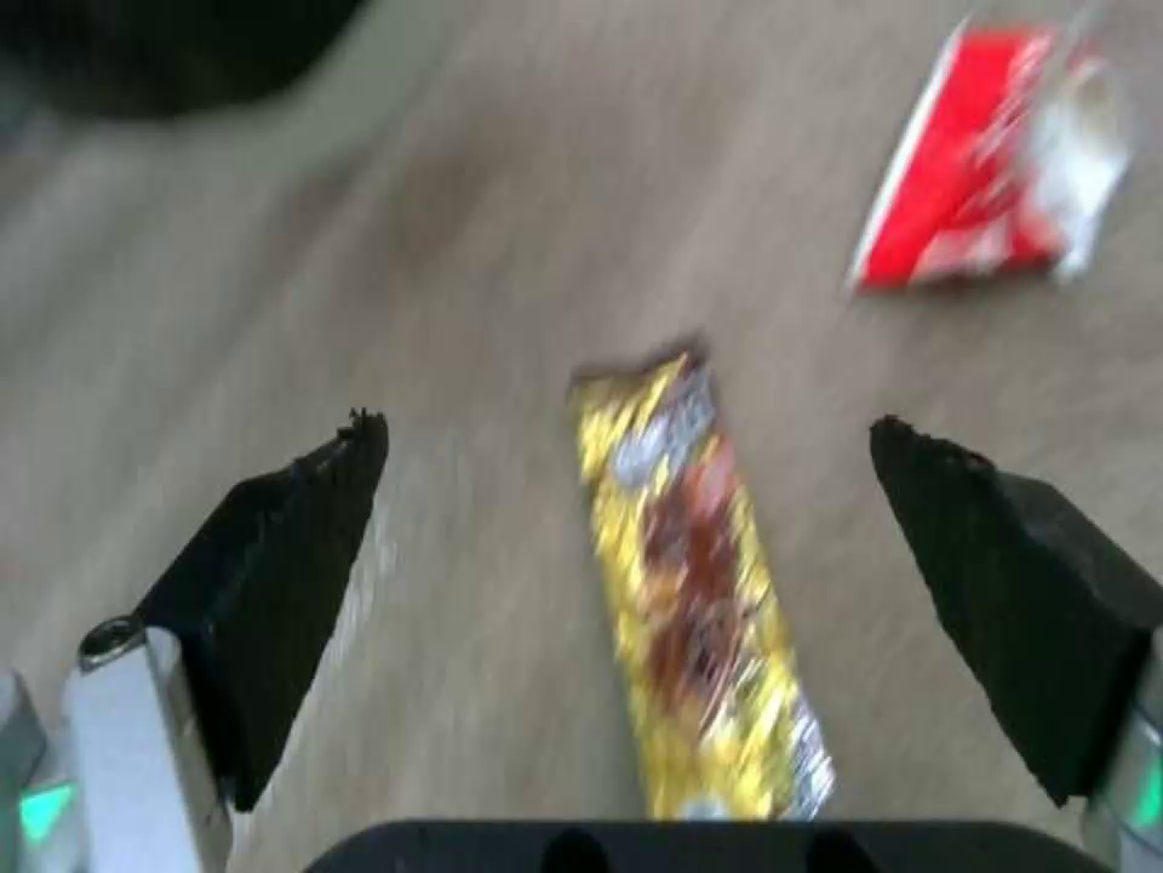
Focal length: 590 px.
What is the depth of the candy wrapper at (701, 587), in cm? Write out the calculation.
Actual span ≈ 7.4 cm
Edge pixels: (607, 607), (769, 574)
Span in pixels = √((769 - 607)² + (607 - 574)²) = 165 px
Distance from the camera = focal length × actual span / span in pixels = 590 × 7.4 / 165 = 26.5 cm
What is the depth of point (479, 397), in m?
0.35
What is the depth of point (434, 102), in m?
0.46
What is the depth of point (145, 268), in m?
0.46
